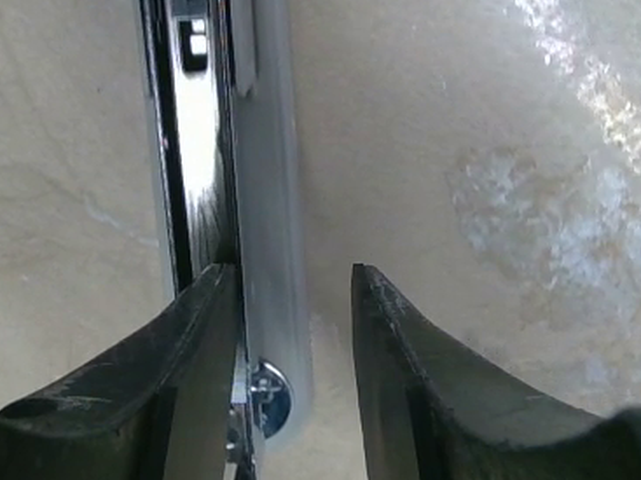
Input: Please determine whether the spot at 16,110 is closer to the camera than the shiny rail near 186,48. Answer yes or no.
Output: no
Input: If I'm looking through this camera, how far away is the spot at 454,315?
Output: about 7.2 inches
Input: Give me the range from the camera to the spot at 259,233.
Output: about 6.4 inches
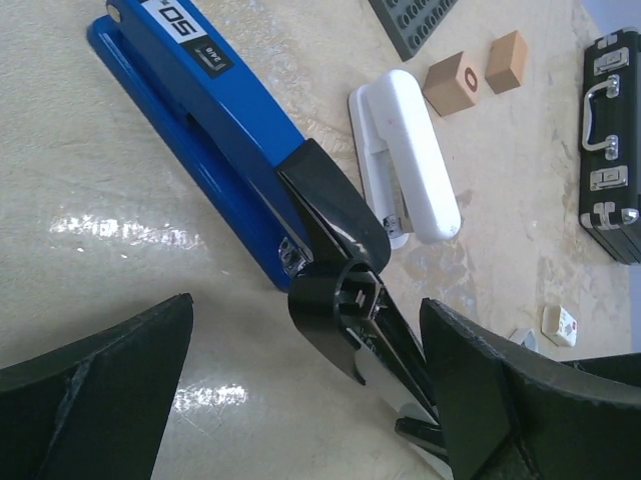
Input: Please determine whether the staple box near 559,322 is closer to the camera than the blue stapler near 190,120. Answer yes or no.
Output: no
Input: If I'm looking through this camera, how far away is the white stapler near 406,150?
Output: about 8.7 inches
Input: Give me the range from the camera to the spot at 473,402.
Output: about 3.8 inches
